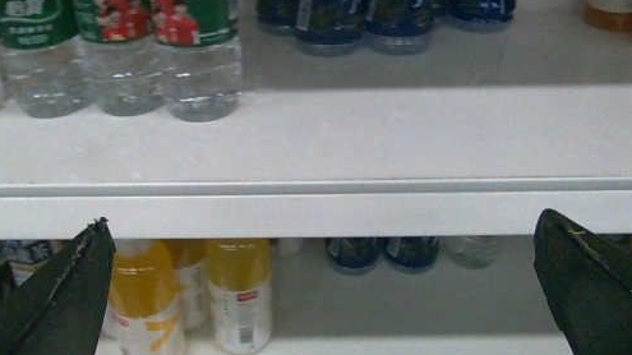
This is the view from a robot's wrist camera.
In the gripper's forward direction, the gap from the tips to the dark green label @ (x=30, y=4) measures 29 cm.
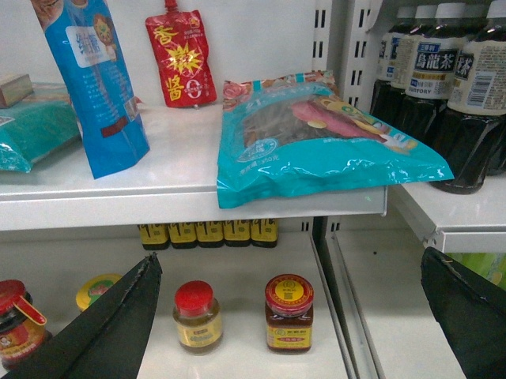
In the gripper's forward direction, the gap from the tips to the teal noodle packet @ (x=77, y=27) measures 25 cm.
